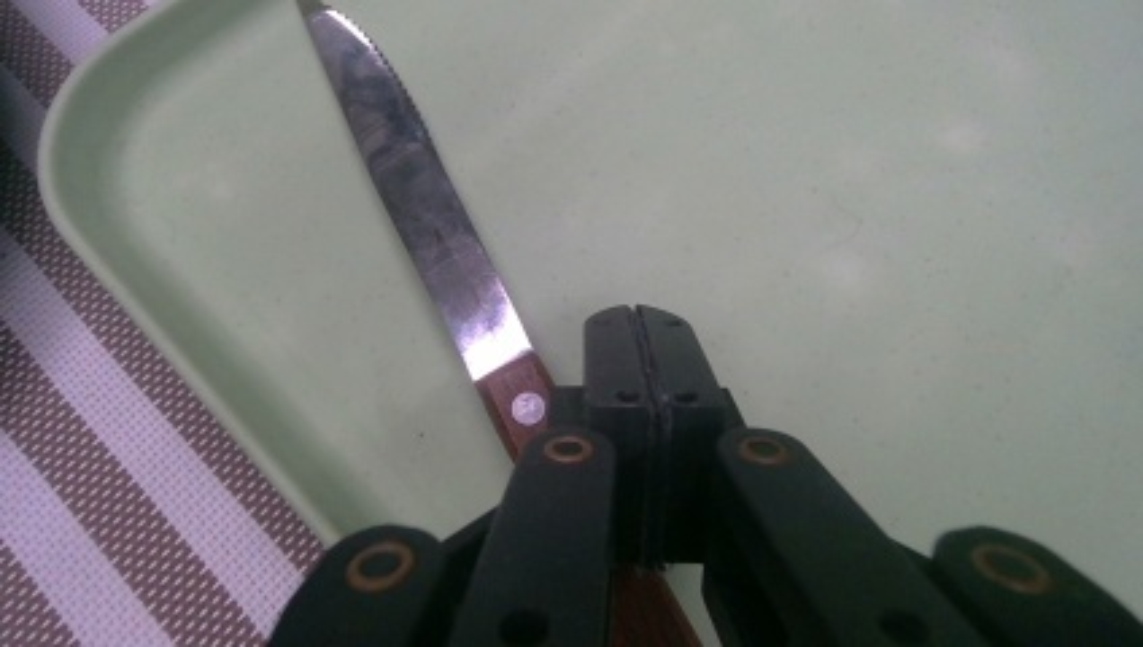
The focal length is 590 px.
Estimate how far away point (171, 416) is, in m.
0.12
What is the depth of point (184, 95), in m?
0.13
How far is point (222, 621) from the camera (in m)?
0.10
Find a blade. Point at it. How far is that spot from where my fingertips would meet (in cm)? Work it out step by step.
Where the fingertips would meet: pixel (622, 362), depth ≈ 11.4 cm
Blade: pixel (411, 190), depth ≈ 12.7 cm
Ahead = object depth - fingertip depth = 12.7 - 11.4 = 1.3 cm
Right of the fingertips ≈ -4.5 cm
Down from the fingertips ≈ -3.7 cm
Distance = √(ahead² + right² + down²) = √(1.3² + (-4.5)² + (-3.7)²) = 6.0 cm
